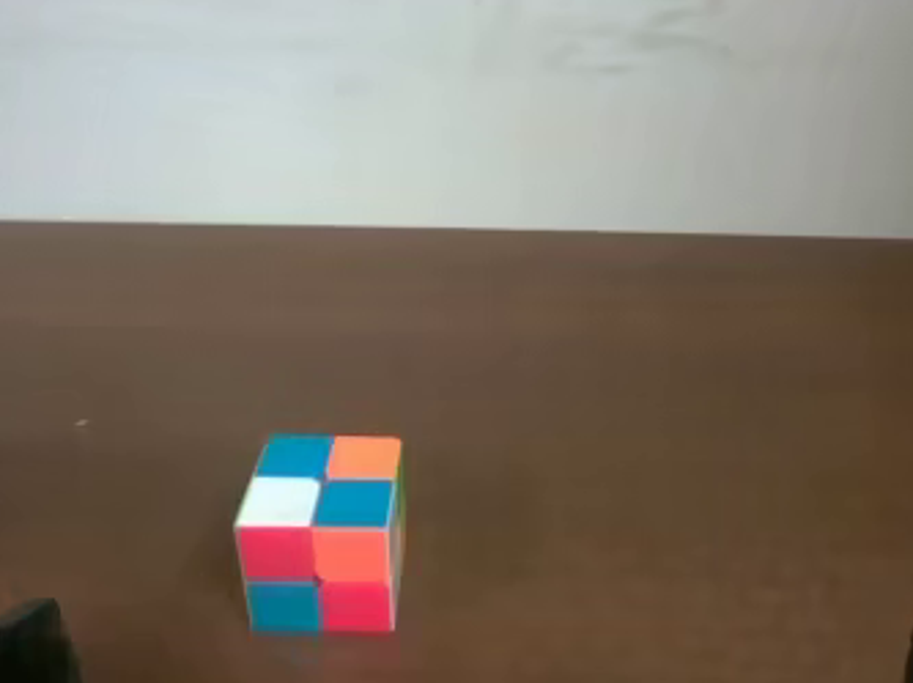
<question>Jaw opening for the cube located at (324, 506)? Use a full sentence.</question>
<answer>The estimated width of the cube located at (324, 506) is 53 mm.</answer>
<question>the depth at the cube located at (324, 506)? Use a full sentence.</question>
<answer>The range from the camera to the cube located at (324, 506) is 295 mm.</answer>
